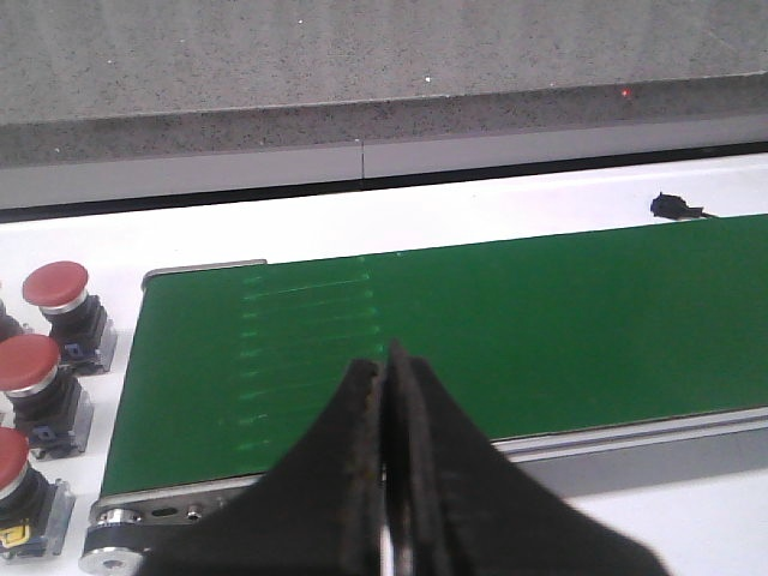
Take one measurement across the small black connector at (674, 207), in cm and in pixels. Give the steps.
True size ≈ 5.7 cm
Edge pixels: (652, 203), (713, 215)
Apparent size = √((713 − 652)² + (215 − 203)²) = 62 px
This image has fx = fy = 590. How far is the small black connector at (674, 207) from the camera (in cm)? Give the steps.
Distance from the camera = focal length × true size ÷ apparent size = 590 × 5.7 ÷ 62 = 54.2 cm
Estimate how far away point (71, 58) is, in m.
0.56
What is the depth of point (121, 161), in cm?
51.7
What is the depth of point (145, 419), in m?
0.31
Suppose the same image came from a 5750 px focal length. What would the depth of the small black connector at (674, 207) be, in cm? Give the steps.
Distance from the camera = focal length × true size ÷ apparent size = 5750 × 5.7 ÷ 62 = 528.6 cm
